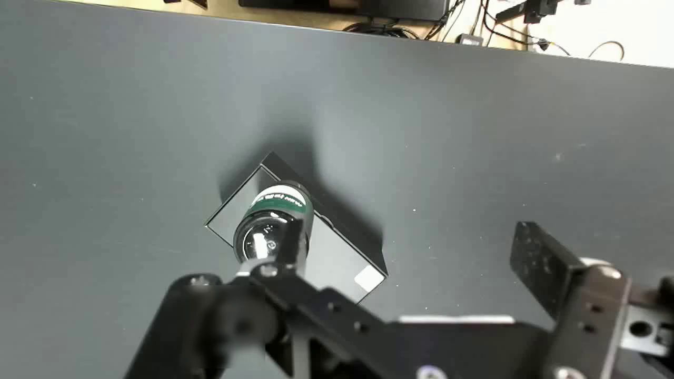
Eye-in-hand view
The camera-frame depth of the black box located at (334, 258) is 453 mm.
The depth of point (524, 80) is 469 mm.
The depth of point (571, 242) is 529 mm.
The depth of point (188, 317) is 93 mm.
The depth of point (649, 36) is 1136 mm.
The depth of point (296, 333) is 95 mm.
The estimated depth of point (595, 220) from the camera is 520 mm.
